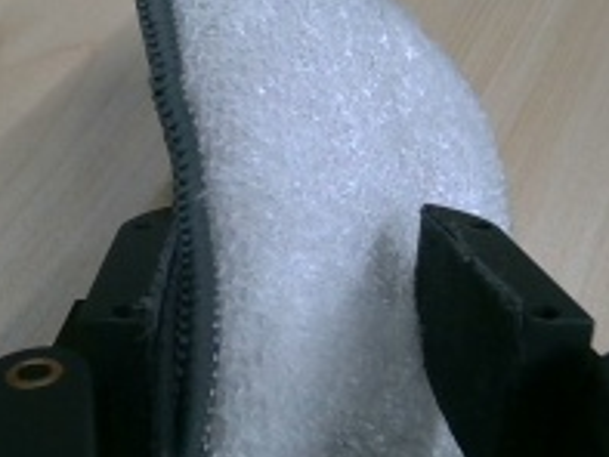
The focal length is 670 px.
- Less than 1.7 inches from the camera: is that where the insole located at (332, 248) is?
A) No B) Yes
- A
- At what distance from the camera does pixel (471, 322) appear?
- 3 inches
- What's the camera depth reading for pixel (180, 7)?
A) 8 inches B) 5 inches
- B
